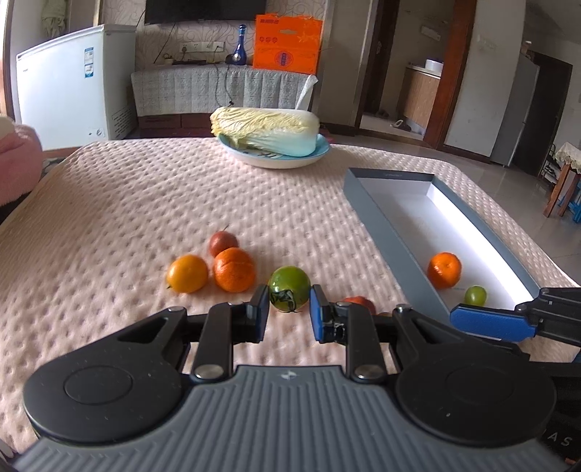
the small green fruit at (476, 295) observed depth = 227 millimetres
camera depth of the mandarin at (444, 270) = 245 millimetres
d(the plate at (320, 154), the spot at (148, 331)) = 405 millimetres
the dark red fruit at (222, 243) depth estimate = 250 millimetres
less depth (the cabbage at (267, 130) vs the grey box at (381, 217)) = The grey box
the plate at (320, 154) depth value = 439 millimetres
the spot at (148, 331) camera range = 81 millimetres
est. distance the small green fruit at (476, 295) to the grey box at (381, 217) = 139 millimetres
